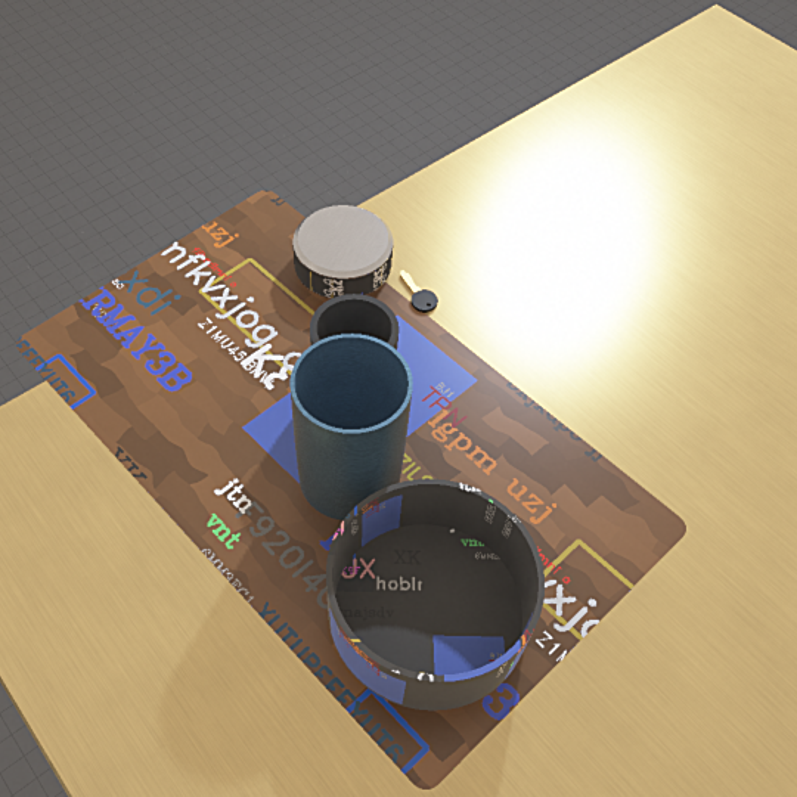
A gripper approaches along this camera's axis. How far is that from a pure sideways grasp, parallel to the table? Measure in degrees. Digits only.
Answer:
55
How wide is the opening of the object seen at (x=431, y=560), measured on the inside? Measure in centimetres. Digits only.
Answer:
13.1
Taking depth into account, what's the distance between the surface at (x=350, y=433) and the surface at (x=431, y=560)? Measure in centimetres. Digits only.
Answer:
13.4
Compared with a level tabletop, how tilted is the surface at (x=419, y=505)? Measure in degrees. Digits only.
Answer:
89
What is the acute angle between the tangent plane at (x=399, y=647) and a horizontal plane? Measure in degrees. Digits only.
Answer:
0
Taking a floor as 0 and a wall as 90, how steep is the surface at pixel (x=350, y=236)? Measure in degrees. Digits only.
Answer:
0
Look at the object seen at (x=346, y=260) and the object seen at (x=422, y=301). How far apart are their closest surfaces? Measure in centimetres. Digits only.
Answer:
0.9
